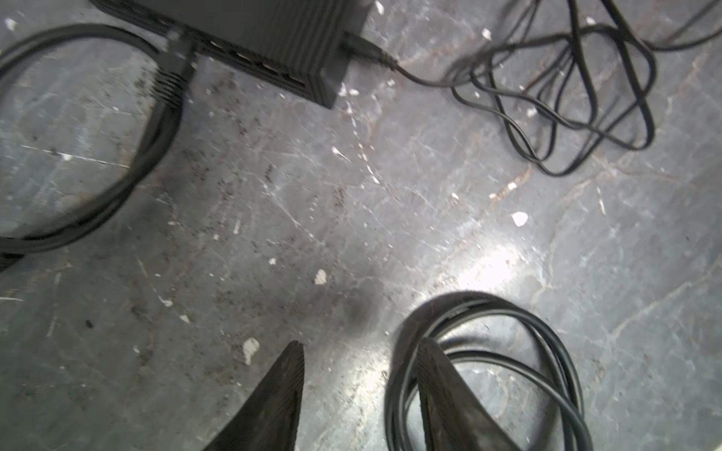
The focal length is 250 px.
[INFO] d(point (556, 205), the black plug at (174, 58)): 208 millimetres
[INFO] distance from camera to point (517, 351): 136 millimetres
[INFO] the black plug at (174, 58) z-depth: 122 millimetres
[INFO] point (556, 205) observed depth: 138 millimetres
[INFO] lens-to-point (73, 201) distance: 139 millimetres
[INFO] d(point (102, 332), point (517, 351)): 224 millimetres
[INFO] camera range to point (441, 83): 138 millimetres
